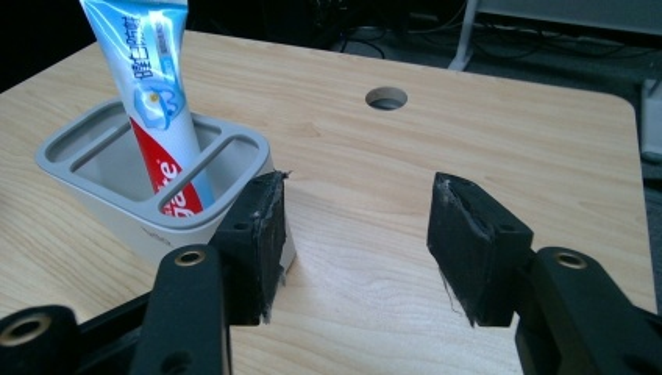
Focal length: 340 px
Measured from the camera, the surface at (69, 157) is 22.5 centimeters away.
The surface at (498, 216) has a depth from the camera of 7.6 centimeters.
Comparing the surface at (227, 125) and the surface at (608, 53), the smaller distance from the camera belongs to the surface at (227, 125).
Between the surface at (167, 60) and the surface at (119, 286), the lens is nearest to the surface at (167, 60).
Relative to the camera, the surface at (487, 53) sits at a depth of 162.7 centimeters.
The surface at (487, 53) and the surface at (608, 53) sit about 51.9 centimeters from each other.
